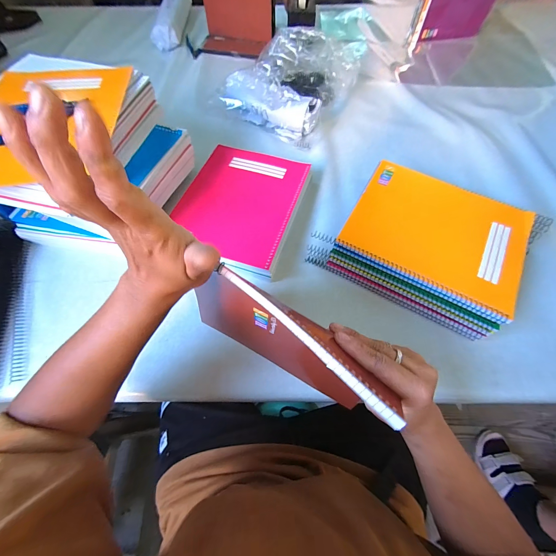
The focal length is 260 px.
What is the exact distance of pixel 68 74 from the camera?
40.4cm

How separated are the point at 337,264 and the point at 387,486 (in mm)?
351

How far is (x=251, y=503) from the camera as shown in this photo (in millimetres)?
272

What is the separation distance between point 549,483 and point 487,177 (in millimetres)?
979

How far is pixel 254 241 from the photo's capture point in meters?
0.449

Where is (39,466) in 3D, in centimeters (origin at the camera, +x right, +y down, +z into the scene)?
(-18.2, 14.3, 19.8)

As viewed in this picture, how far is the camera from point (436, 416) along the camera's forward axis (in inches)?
10.02

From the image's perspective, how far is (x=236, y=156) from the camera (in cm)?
52.7

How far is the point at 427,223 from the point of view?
1.349ft

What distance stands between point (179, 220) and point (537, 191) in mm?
697

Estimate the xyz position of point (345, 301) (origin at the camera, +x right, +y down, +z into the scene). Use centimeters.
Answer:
(10.9, 3.8, 42.2)

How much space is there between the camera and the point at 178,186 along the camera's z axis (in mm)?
465

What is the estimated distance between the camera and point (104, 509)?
0.713 ft

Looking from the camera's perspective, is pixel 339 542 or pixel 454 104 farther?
pixel 454 104

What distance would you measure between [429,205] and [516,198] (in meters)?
0.248

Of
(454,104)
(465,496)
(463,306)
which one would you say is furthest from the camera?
(454,104)

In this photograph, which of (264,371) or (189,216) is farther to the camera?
(189,216)

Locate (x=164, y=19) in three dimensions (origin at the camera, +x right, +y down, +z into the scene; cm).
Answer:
(-31.5, -71.8, 72.3)

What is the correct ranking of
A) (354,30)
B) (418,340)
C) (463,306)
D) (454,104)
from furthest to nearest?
(354,30) > (454,104) > (418,340) > (463,306)

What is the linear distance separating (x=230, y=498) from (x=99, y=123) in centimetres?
35.2

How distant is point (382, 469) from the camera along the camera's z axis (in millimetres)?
416

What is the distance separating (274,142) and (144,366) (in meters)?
0.524

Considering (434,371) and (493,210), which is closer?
(434,371)
